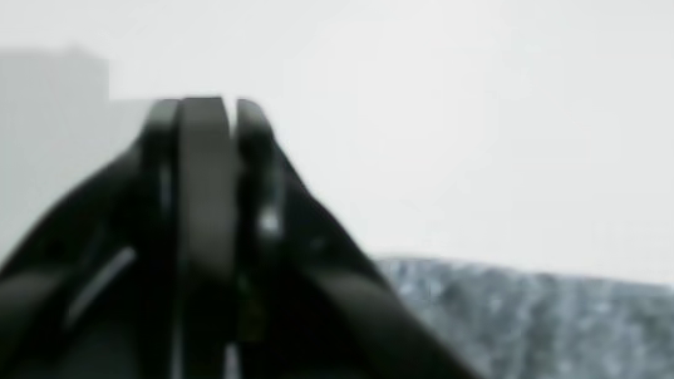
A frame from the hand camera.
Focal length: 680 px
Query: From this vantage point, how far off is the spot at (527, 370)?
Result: 15.7 cm
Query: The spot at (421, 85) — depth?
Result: 16.6 cm
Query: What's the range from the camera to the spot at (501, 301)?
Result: 15.9 cm
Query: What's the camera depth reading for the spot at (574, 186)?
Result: 16.5 cm
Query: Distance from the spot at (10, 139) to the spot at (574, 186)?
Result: 12.9 cm
